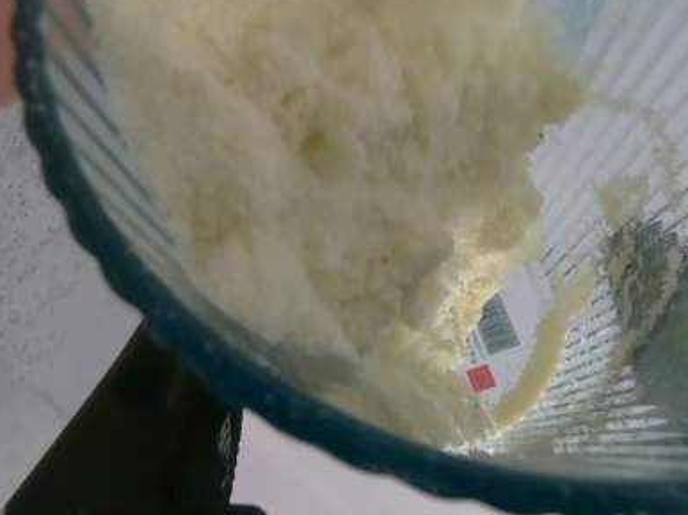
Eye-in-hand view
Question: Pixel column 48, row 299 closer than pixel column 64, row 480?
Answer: No.

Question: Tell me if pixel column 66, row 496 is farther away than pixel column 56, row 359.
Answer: No.

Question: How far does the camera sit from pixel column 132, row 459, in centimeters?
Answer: 7.4 cm.

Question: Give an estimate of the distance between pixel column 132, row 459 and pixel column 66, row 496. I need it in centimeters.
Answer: 0.8 cm.

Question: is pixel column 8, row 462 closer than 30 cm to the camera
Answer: No.

